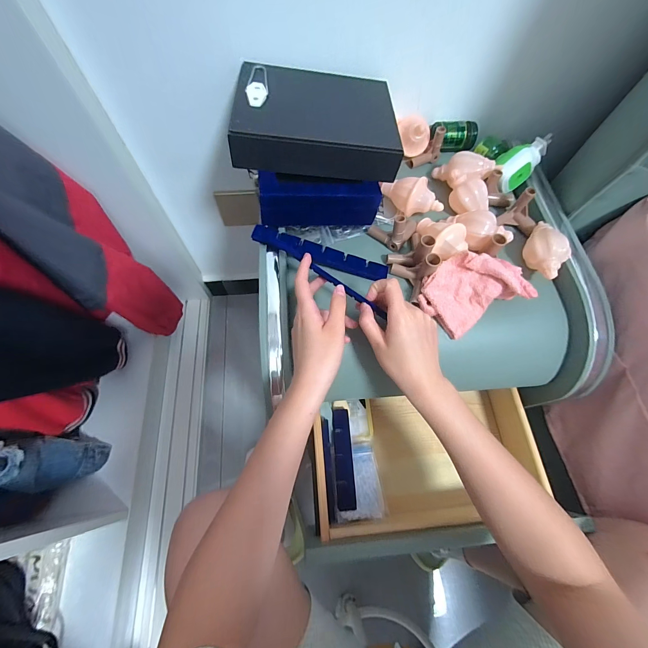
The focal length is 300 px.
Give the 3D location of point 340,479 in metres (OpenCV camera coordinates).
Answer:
(0.023, 0.224, 0.425)

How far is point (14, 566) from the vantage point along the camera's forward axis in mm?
512

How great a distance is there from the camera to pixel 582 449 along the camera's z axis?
44.6 cm

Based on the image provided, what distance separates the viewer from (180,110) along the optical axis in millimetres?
531

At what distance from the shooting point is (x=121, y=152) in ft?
1.583

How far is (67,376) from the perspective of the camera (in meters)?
0.502

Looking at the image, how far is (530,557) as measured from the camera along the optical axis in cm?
26.2

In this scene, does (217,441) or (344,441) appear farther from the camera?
(217,441)

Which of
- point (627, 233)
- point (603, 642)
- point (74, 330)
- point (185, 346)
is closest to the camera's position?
point (603, 642)

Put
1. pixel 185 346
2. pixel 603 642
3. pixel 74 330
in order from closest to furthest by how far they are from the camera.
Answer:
pixel 603 642
pixel 74 330
pixel 185 346

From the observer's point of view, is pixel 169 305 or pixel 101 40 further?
pixel 169 305

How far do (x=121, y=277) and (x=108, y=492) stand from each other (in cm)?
43.8

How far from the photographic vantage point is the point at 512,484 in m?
0.277

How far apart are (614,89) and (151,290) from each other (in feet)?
2.887

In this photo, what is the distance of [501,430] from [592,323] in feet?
0.742

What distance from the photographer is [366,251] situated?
416mm

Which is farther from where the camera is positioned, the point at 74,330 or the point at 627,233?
the point at 74,330

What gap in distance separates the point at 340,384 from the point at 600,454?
384 millimetres

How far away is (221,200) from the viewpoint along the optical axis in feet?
1.982

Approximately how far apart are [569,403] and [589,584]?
0.300m

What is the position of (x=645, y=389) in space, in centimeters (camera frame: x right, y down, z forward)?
(39.9, 8.2, 36.8)

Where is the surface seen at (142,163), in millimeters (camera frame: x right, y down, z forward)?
(-318, -280, 518)

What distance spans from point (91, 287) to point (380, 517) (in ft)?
2.037
